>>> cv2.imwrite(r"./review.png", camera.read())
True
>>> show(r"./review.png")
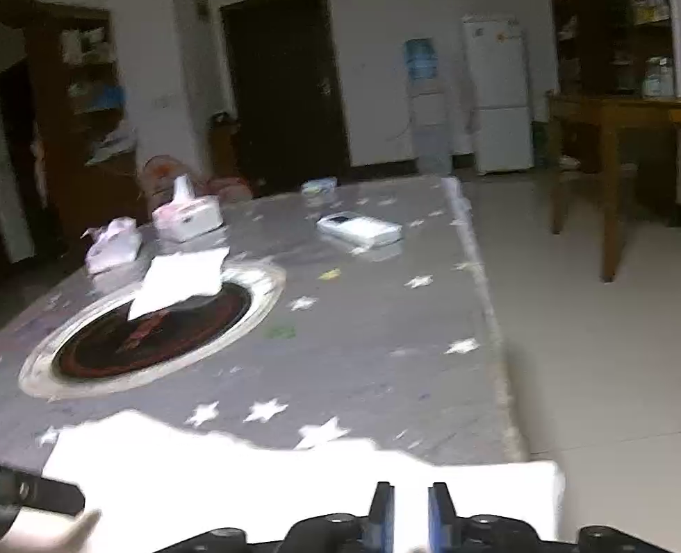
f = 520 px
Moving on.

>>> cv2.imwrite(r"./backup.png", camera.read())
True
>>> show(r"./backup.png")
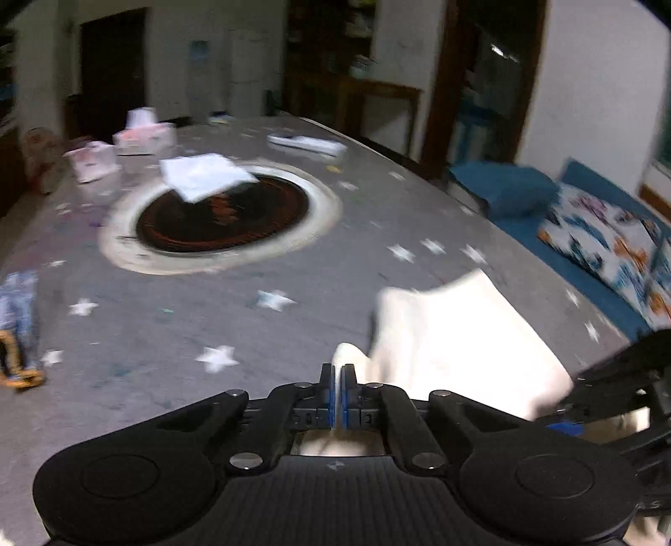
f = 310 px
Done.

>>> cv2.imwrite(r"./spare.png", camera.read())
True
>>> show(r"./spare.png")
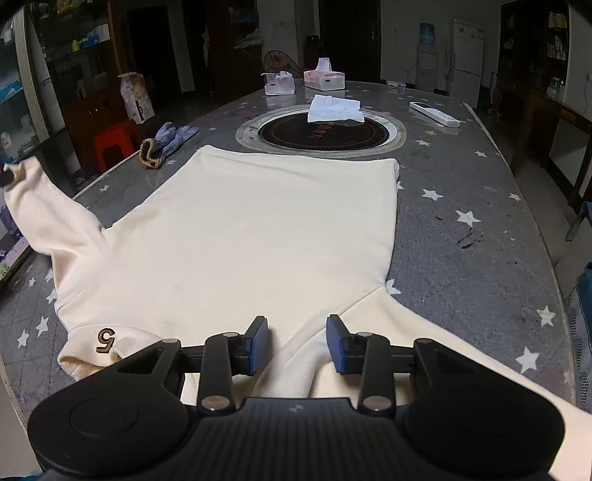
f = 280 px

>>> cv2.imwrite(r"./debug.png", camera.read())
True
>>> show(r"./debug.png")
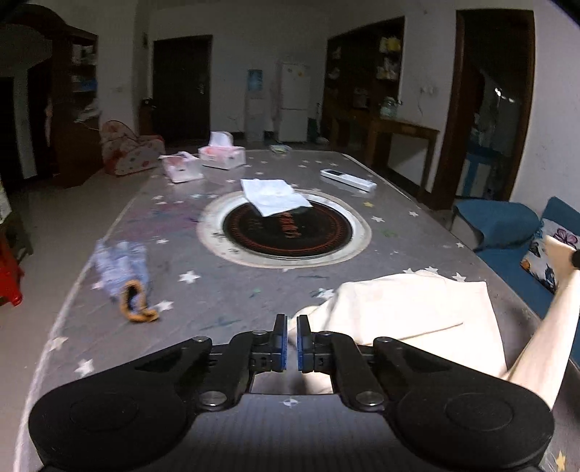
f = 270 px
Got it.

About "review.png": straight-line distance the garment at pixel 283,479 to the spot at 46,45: 14 ft.
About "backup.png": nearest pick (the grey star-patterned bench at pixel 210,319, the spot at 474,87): The grey star-patterned bench at pixel 210,319.
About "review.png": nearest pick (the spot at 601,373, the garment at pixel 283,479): The garment at pixel 283,479.
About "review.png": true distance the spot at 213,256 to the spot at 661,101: 6 ft.
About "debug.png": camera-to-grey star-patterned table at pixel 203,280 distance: 1 ft.
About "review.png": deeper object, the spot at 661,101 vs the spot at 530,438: The spot at 661,101.
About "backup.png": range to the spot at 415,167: 8 ft.
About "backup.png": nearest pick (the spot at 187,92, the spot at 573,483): The spot at 573,483.
